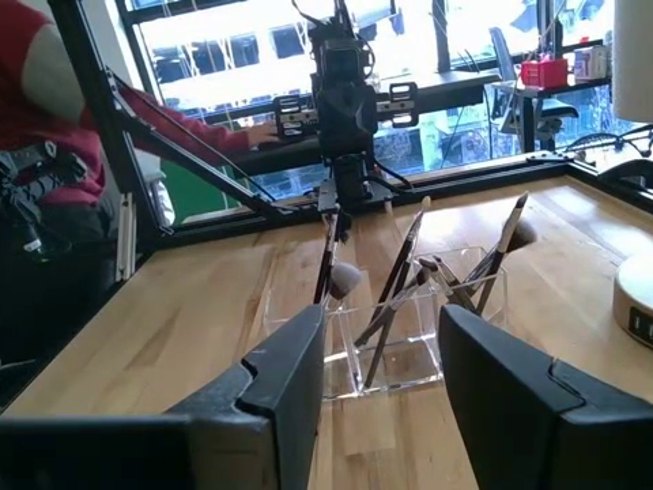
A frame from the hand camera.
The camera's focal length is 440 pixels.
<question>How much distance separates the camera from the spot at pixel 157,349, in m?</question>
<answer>Its depth is about 0.475 m.</answer>
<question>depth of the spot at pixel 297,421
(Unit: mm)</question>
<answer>The depth is 71 mm.</answer>
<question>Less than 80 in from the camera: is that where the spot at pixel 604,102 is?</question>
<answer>No.</answer>
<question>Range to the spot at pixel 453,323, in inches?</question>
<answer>It's roughly 3.6 in from the lens.</answer>
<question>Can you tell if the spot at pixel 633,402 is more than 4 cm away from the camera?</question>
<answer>Yes.</answer>
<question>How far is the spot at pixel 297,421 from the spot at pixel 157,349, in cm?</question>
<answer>About 44.8 cm, straight-line.</answer>
